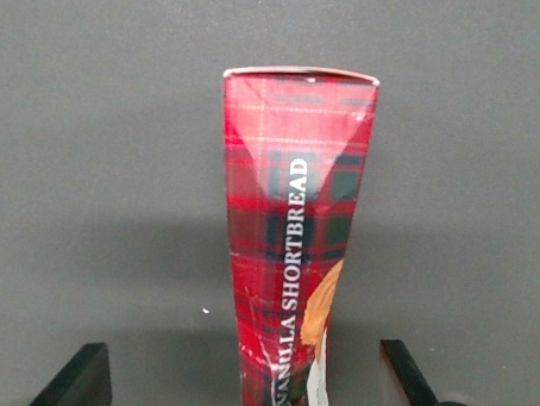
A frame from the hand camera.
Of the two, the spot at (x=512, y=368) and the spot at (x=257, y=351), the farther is the spot at (x=512, y=368).
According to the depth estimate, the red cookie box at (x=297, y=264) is 13.1 cm from the camera.
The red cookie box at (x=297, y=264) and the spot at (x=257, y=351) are 3.0 cm apart.
